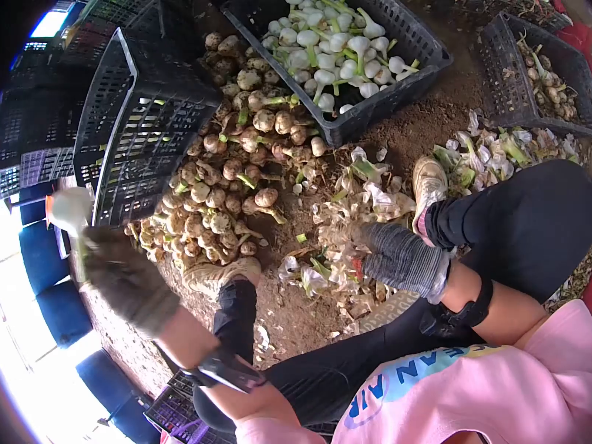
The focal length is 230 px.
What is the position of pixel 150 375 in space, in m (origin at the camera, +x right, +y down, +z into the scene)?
(-0.920, 0.901, 0.936)

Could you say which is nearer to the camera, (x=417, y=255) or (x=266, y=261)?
(x=417, y=255)

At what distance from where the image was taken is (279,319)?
0.708 meters

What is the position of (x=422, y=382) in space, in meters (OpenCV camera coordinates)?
(0.112, 0.149, 0.148)

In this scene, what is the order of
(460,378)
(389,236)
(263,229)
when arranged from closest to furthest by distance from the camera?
(460,378), (389,236), (263,229)

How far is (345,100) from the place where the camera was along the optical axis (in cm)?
50.3

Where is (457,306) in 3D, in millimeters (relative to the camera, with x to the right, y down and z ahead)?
(176, 94, 194)

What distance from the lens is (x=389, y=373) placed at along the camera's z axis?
19.9 centimetres

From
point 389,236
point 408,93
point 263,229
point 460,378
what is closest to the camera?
point 460,378

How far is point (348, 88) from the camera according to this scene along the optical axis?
50.1cm

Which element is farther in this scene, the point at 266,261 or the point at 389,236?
the point at 266,261

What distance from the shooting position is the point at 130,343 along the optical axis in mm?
922

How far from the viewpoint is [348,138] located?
1.773 feet

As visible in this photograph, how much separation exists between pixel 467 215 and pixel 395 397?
32.0cm

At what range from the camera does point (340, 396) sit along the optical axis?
0.282 meters

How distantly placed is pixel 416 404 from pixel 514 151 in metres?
0.628

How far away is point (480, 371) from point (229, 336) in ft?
1.579

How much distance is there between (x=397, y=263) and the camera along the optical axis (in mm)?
210

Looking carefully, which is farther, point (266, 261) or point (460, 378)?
point (266, 261)

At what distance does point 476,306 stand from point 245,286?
1.680 ft

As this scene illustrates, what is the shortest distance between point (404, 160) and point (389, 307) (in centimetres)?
37.3

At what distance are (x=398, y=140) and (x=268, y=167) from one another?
0.356 meters

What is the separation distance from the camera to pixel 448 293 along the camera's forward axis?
0.622ft
